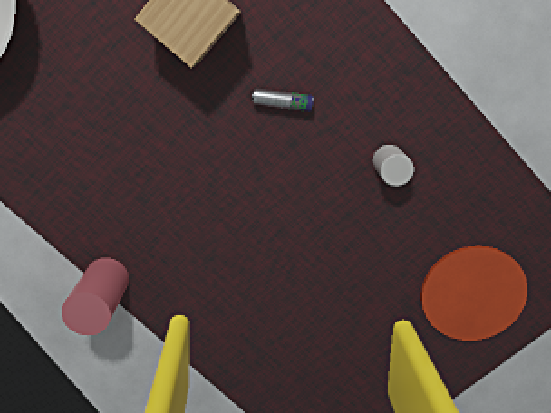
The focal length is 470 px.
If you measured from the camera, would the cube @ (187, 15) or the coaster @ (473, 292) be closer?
the cube
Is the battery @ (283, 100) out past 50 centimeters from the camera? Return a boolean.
false
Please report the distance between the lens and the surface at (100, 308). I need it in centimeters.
41.1 centimeters
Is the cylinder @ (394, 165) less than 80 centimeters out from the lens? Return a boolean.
true
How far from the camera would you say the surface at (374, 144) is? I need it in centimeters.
41.5 centimeters
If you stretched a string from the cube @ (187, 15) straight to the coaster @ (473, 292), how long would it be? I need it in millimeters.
366 millimeters
